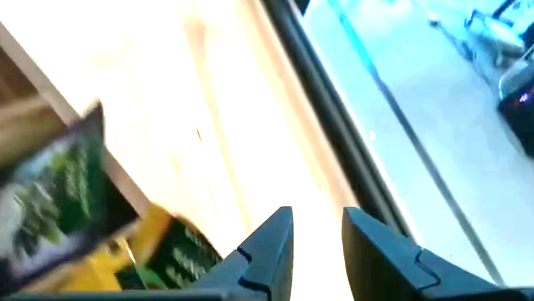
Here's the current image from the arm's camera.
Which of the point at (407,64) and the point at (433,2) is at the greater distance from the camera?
point at (433,2)
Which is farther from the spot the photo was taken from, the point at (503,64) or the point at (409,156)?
point at (503,64)
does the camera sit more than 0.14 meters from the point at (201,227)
yes
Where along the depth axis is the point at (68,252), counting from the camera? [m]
0.14
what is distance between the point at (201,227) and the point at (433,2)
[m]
3.46
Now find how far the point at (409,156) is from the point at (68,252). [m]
1.78
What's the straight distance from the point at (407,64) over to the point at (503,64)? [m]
1.20
